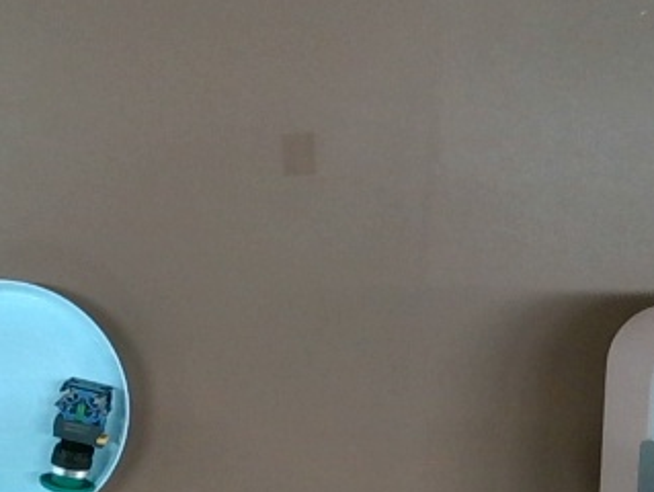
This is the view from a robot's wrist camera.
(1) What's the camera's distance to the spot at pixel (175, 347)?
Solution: 57.7 cm
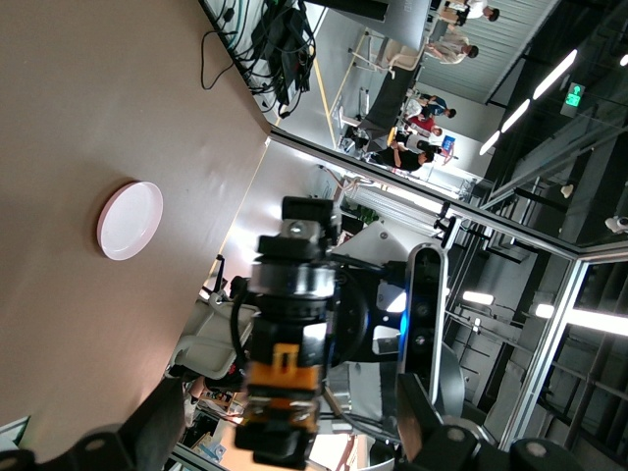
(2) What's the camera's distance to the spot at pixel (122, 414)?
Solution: 116.6 cm
